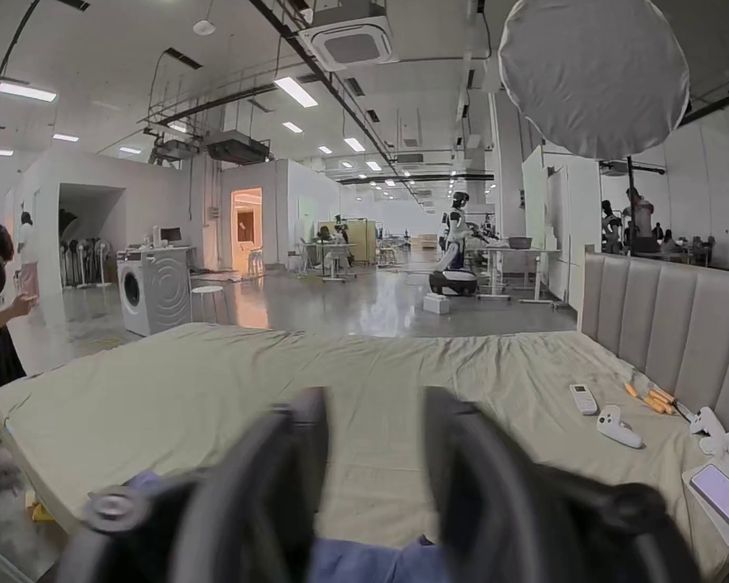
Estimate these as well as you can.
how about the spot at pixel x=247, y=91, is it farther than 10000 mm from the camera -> no
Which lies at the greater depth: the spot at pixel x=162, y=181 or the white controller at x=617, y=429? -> the spot at pixel x=162, y=181
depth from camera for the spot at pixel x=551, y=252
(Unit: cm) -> 369.6 cm
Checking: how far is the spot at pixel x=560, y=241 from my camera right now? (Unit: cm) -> 332.8 cm
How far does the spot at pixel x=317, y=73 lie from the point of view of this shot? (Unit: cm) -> 395.5 cm
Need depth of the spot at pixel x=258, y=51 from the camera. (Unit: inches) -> 190.1 in
